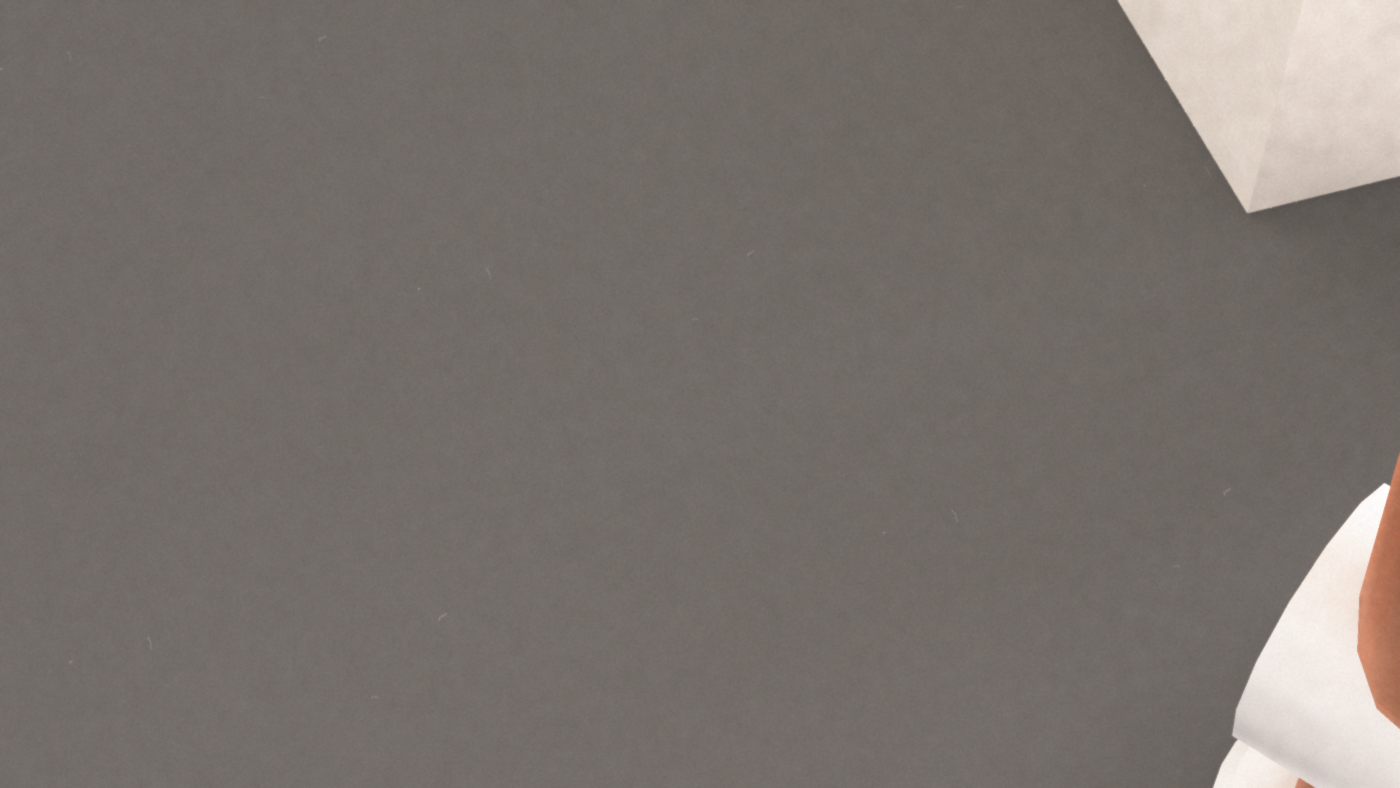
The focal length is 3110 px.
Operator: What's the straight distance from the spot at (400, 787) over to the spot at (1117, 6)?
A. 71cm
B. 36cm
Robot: B
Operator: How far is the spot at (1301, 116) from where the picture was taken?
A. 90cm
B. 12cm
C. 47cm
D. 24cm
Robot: A
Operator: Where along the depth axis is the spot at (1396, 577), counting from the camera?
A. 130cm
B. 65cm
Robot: B
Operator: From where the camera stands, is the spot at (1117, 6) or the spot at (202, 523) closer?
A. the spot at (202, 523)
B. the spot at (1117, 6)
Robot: A
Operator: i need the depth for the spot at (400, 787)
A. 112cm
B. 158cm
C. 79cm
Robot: C
